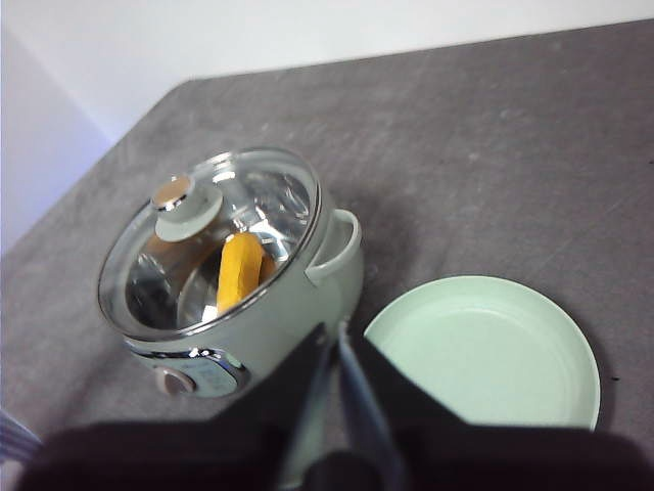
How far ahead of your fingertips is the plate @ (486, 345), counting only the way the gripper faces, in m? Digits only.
0.240
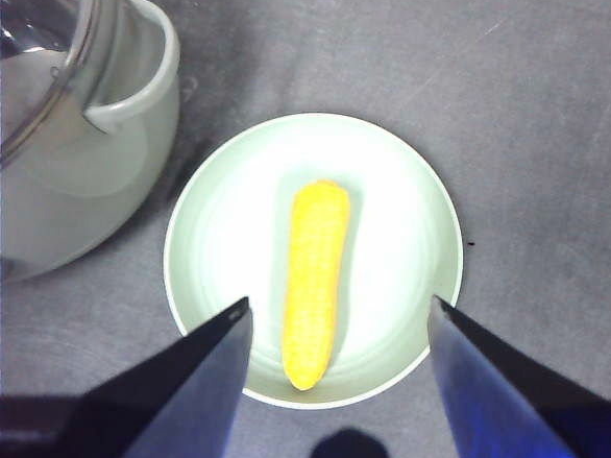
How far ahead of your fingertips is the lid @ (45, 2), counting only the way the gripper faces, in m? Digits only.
0.249
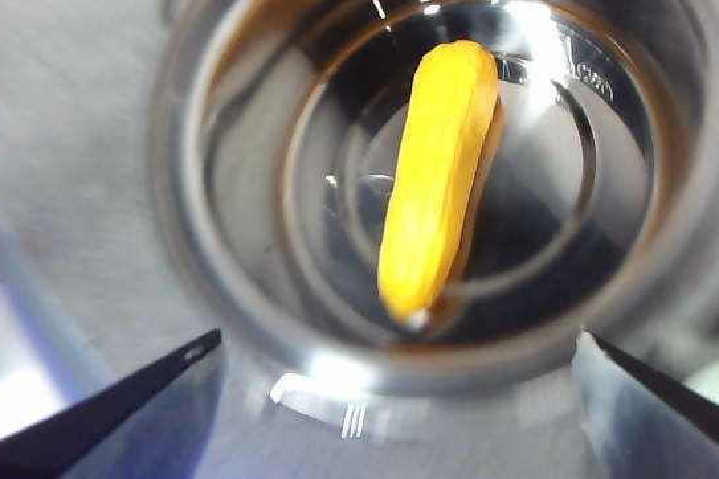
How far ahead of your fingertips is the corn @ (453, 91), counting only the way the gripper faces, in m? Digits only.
0.170
